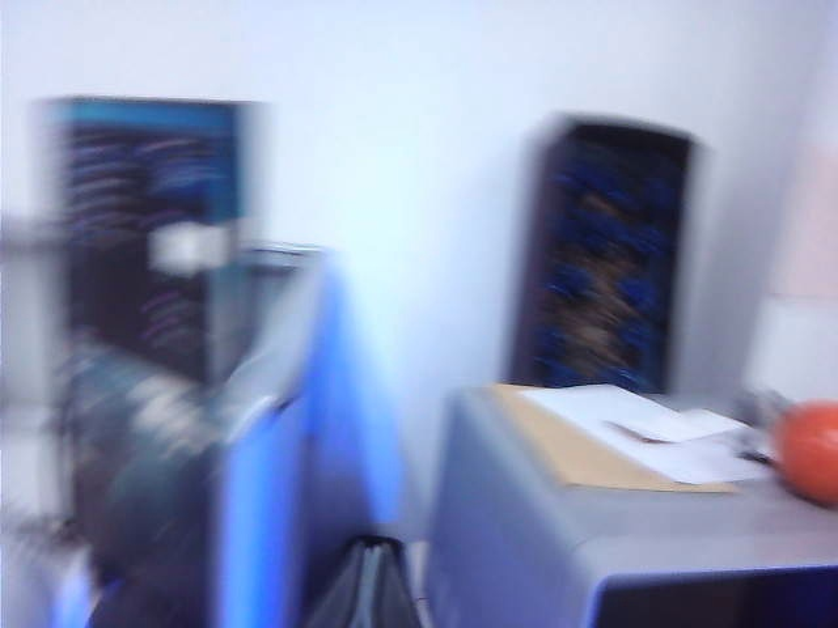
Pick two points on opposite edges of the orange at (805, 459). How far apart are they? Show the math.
Physical size ≈ 6.8 cm
Edge pixels: (805, 403), (805, 496)
Size in pixels = 496 − 403 = 93 px
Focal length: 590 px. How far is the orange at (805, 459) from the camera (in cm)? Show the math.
Depth = focal length × physical size ÷ size in pixels = 590 × 6.8 ÷ 93 = 43.1 cm
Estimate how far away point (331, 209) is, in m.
0.894
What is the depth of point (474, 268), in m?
0.946
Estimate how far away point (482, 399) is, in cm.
59.1
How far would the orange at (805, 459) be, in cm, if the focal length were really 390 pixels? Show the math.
Depth = focal length × physical size ÷ size in pixels = 390 × 6.8 ÷ 93 = 28.5 cm
